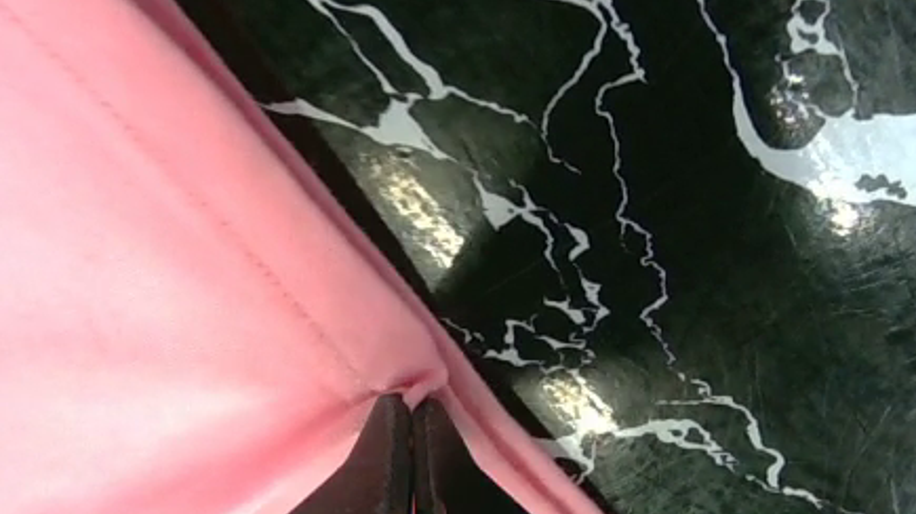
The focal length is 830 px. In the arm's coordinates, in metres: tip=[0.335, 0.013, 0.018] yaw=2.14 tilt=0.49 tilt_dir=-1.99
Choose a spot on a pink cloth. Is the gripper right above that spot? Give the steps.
Pink cloth: pixel (60, 310)
Going straight down, the gripper lands at: (422, 397)
Gap right in the image ≈ -0.075 m
Gap up in the image ≈ 0.010 m
Image right, in the arm's axes = (cos(yaw), sin(yaw)) = (cos(2.14), sin(2.14)) = (-0.539, 0.842)
Image up, in the arm's axes = (-sin(yaw), cos(yaw)) = (-0.842, -0.539)
Move = gap right × image right + gap up × image up = -0.075 × (-0.539, 0.842) + 0.010 × (-0.842, -0.539) = (0.032, -0.069) m
Goal = tip + move = (0.335, 0.013) + (0.032, -0.069) = (0.367, -0.056) m
Distance to move = √(0.032² + (-0.069)²) = 0.076 m
Lined up (within 0.02 m)? 0.076 ≥ 0.02, so no
